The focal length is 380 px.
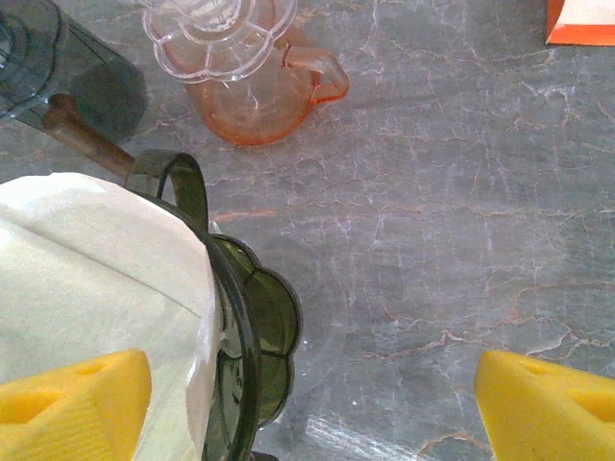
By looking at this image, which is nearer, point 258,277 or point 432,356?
point 258,277

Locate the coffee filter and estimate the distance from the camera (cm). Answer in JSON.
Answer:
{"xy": [86, 269], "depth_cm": 12.2}

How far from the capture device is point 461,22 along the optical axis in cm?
29.0

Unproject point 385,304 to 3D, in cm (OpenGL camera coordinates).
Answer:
(5.4, -5.6, -27.1)

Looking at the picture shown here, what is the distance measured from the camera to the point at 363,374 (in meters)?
0.27

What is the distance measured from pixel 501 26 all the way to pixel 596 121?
99 mm

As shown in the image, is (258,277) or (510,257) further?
(510,257)

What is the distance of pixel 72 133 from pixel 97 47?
8.7 cm

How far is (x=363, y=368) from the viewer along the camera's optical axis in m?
0.27

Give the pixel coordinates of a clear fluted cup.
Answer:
(226,38)

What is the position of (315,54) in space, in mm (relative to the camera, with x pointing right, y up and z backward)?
(3, 107, -232)

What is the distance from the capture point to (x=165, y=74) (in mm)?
334

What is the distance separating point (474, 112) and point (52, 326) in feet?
0.93

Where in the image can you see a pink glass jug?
(255, 110)

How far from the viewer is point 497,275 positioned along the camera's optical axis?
260mm

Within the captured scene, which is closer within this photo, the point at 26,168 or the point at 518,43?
the point at 518,43

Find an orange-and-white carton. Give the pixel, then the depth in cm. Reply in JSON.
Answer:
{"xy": [581, 21], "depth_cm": 25.7}

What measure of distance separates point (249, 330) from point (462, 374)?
0.21 meters

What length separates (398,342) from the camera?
26.6cm

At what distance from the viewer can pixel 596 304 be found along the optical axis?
246 mm

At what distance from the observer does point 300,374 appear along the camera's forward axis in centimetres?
27.6
